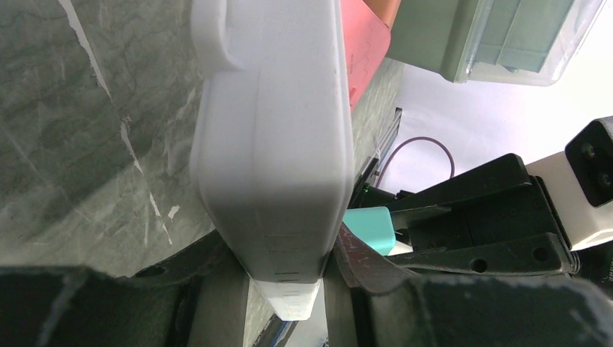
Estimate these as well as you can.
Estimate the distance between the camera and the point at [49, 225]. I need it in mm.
122 millimetres.
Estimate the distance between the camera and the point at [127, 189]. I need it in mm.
149 millimetres.
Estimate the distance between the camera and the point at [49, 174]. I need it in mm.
116 millimetres.
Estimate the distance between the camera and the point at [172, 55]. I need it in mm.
149 millimetres.
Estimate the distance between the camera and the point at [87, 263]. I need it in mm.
142 millimetres.
